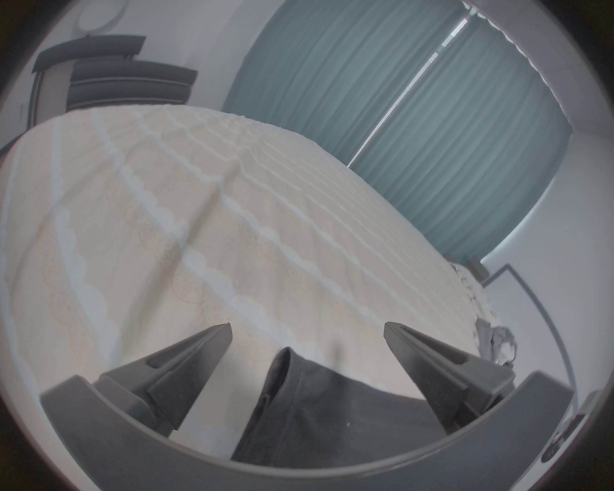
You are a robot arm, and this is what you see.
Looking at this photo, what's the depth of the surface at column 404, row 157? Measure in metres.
1.217 m
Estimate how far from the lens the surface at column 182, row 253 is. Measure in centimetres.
10.3 cm
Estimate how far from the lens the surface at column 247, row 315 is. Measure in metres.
0.106 m
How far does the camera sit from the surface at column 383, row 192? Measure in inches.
56.0 in
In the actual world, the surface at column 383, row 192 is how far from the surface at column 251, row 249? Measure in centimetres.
157.3 cm
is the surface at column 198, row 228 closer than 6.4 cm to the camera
no
